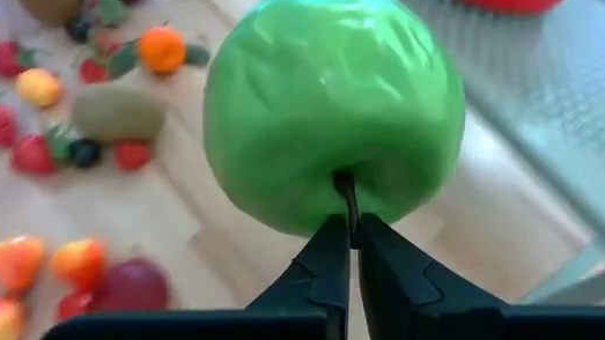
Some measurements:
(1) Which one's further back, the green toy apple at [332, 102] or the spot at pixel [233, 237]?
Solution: The spot at pixel [233, 237], I'd say.
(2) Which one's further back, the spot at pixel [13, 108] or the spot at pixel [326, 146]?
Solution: The spot at pixel [13, 108], I'd say.
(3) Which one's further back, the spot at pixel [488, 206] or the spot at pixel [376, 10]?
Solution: The spot at pixel [488, 206], I'd say.
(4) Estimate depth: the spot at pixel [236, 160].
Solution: 10.9 centimetres, roughly.
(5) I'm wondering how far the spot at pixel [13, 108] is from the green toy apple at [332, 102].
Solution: It's about 36.7 centimetres.
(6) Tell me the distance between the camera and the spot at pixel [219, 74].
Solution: Maybe 11.3 centimetres.
